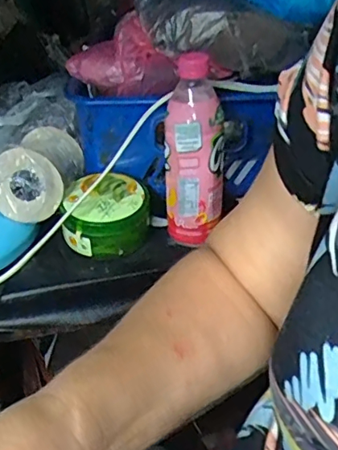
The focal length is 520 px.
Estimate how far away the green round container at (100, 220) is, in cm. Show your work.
Opposite edges: (60, 208), (150, 208)
Actual size ≈ 10.6 cm
Apparent size = 150 − 60 = 90 px
Depth = focal length × actual size ÷ apparent size = 520 × 10.6 ÷ 90 = 61.2 cm
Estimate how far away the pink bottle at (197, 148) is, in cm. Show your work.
Opposite edges: (193, 51), (193, 247)
Actual size ≈ 21.1 cm
Apparent size = 247 − 51 = 196 px
Depth = focal length × actual size ÷ apparent size = 520 × 21.1 ÷ 196 = 56.0 cm
